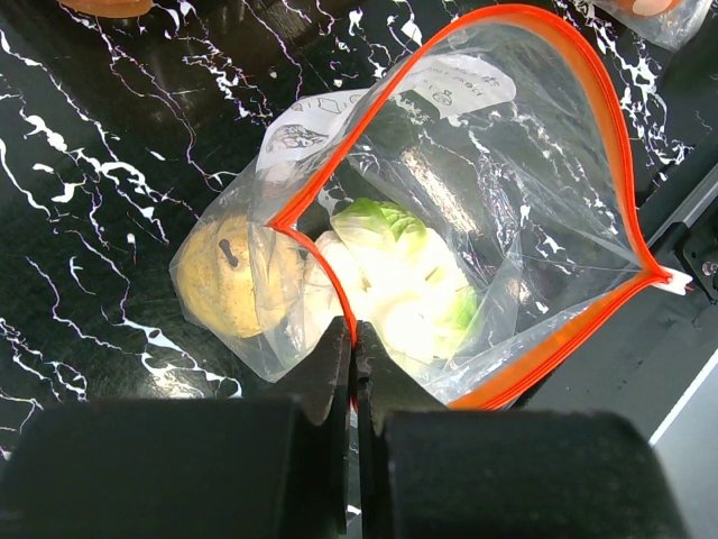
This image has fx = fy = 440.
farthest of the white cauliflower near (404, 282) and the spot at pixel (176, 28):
spot at pixel (176, 28)
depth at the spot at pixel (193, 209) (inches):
11.9
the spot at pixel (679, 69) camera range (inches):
17.0
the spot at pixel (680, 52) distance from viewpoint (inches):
17.1
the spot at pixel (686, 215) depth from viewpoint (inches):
16.8
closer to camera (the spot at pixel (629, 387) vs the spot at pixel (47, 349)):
spot at pixel (47, 349)
